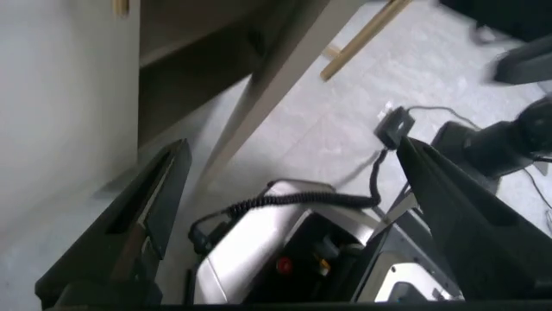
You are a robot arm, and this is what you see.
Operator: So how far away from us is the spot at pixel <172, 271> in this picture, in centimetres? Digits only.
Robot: 62.0
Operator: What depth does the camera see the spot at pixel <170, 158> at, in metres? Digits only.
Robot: 0.114
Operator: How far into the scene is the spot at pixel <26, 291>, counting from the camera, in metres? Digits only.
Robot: 0.481
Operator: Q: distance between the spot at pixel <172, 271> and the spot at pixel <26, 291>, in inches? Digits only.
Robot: 9.6
